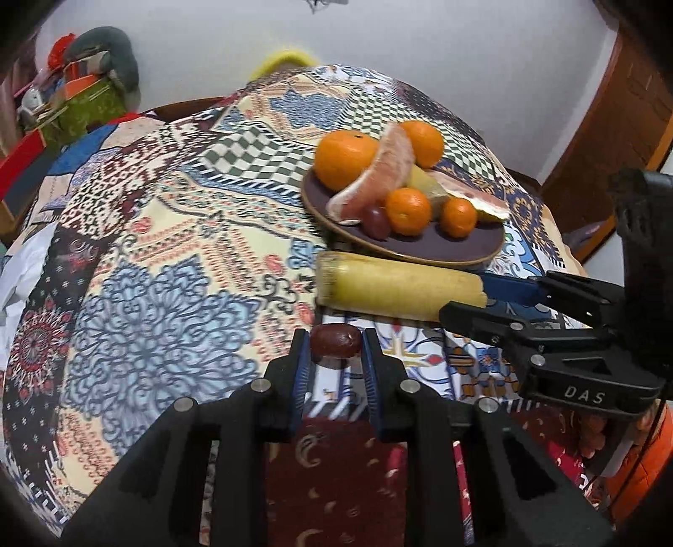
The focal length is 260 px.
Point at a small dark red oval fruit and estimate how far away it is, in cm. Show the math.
Pixel: (340, 341)
Endpoints: (335, 323), (335, 357)
Size in the image = 357 − 323 = 34 px
Actual size ≈ 1.7 cm
Distance = focal length × actual size / size in the image = 260 × 1.7 / 34 = 13.0 cm
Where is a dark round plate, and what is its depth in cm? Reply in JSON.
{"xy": [433, 248], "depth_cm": 19.2}
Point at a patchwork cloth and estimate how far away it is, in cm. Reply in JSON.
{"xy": [178, 278], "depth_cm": 14.0}
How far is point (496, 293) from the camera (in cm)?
15.7
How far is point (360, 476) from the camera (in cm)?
9.5
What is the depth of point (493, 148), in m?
1.48
